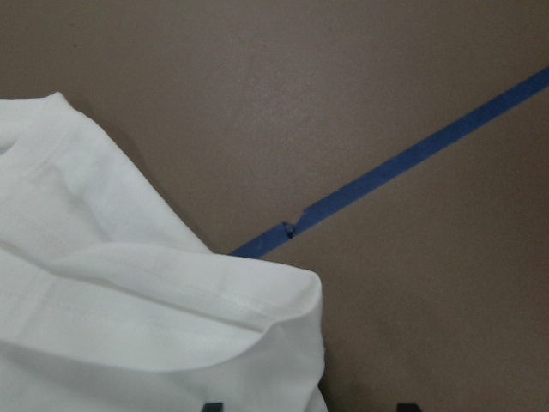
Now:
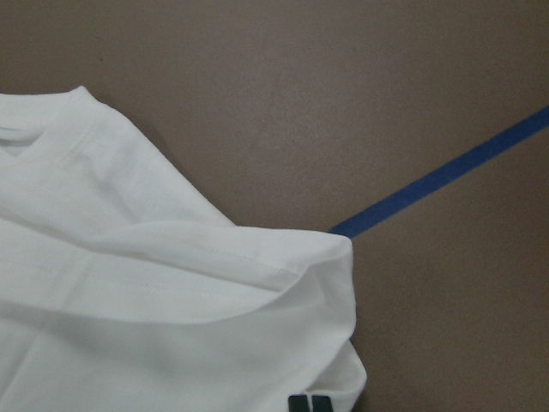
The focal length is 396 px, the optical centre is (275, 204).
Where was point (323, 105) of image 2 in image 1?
[298, 85]
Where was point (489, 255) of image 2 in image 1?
[464, 230]
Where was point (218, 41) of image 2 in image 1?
[192, 24]
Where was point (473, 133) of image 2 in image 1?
[449, 109]
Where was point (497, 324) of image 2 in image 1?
[472, 298]
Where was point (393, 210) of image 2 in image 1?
[368, 188]
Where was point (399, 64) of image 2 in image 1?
[375, 42]
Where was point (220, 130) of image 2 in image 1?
[195, 113]
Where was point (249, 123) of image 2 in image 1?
[223, 105]
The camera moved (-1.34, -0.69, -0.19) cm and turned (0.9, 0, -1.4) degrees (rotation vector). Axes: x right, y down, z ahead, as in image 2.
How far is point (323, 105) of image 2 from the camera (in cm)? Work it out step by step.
Match in image 1: (298, 85)
Lens distortion: small
With the camera's turn undone = (298, 85) rotated by (-0.9, 0, 1.4) degrees = (301, 92)
Shift in x = 301 − 323 = -22 px
Pixels from centre = 301 − 275 = 26 px
Depth = (focal length × move right − pixels from centre × move ahead) / shift = (396 × (-1.34) − 26 × (-0.19)) / (-22) = (-530.64 − (-4.94)) / (-22) = -525.7 / (-22) = 23.9 cm
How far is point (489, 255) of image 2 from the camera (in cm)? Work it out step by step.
Match in image 1: (464, 230)
Lens distortion: small
With the camera's turn undone = (464, 230) rotated by (-0.9, 0, 1.4) degrees = (463, 241)
Shift in x = 463 − 489 = -26 px
Pixels from centre = 463 − 275 = 188 px
Depth = (focal length × move right − pixels from centre × move ahead) / shift = (396 × (-1.34) − 188 × (-0.19)) / (-26) = (-530.64 − (-35.72)) / (-26) = -494.92 / (-26) = 19.0 cm
